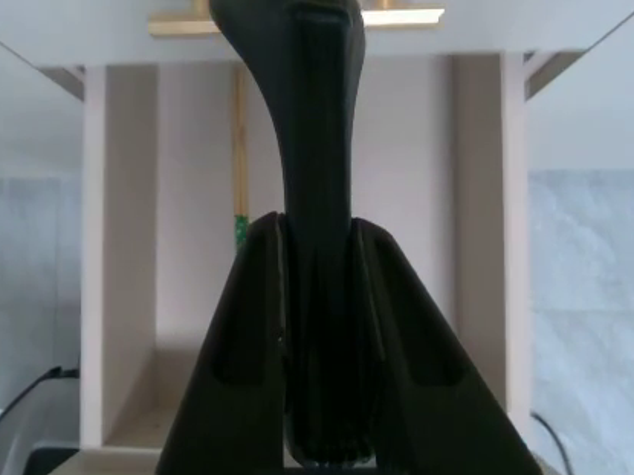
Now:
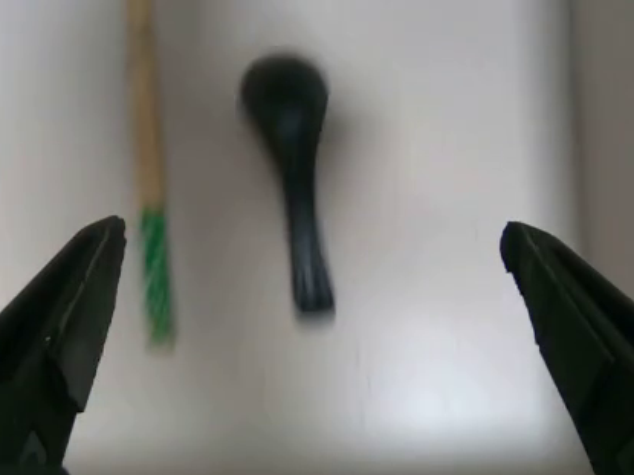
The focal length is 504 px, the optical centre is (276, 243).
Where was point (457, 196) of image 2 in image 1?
[397, 211]
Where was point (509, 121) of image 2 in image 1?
[425, 174]
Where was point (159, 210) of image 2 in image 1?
[249, 211]
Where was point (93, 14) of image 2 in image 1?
[221, 114]
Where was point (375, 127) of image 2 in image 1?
[357, 175]
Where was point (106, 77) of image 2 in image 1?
[225, 145]
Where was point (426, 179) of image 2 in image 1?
[382, 202]
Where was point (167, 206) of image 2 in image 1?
[253, 210]
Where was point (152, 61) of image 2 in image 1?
[248, 138]
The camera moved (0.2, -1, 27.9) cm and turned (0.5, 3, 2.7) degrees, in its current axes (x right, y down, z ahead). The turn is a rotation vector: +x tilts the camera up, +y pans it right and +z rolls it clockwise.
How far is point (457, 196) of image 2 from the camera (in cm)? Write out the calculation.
Same point in image 1: (397, 211)
Lens distortion: small
Without the rotation = (397, 211) rotated by (-0.5, -3, -2.7) degrees = (368, 211)
Shift in x = 368 - 457 = -89 px
Pixels from centre = 368 - 276 = 92 px
Depth = (focal length * move right - pixels from centre * move ahead) / shift = (504 * 0.2 - 92 * 27.9) / (-89) = (100.8 - 2566.8) / (-89) = -2466 / (-89) = 27.7 cm
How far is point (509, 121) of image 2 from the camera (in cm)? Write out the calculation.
Same point in image 1: (425, 174)
Lens distortion: small
Without the rotation = (425, 174) rotated by (-0.5, -3, -2.7) degrees = (393, 173)
Shift in x = 393 - 509 = -116 px
Pixels from centre = 393 - 276 = 117 px
Depth = (focal length * move right - pixels from centre * move ahead) / shift = (504 * 0.2 - 117 * 27.9) / (-116) = (100.8 - 3264.3) / (-116) = -3163.5 / (-116) = 27.3 cm
